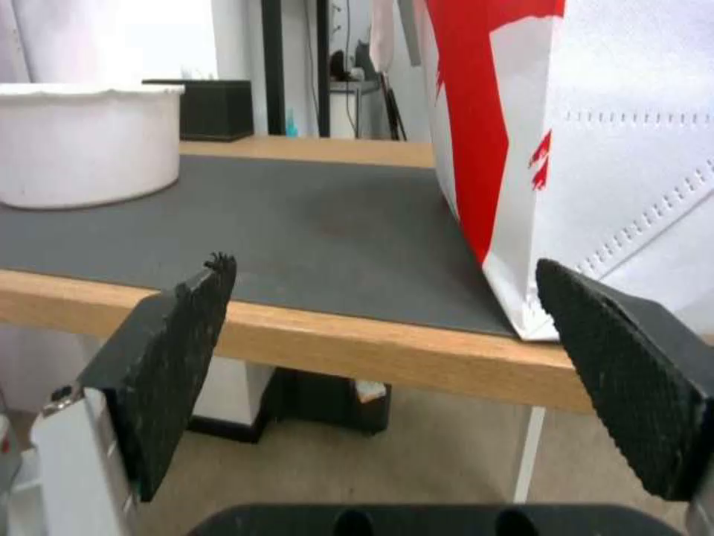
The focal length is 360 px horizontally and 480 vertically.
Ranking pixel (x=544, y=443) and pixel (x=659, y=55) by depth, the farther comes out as pixel (x=544, y=443).
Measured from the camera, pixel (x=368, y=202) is 450 millimetres away.
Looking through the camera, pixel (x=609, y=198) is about 205 millimetres away.
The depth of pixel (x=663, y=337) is 83 millimetres.
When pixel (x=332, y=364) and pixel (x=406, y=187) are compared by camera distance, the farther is pixel (x=406, y=187).
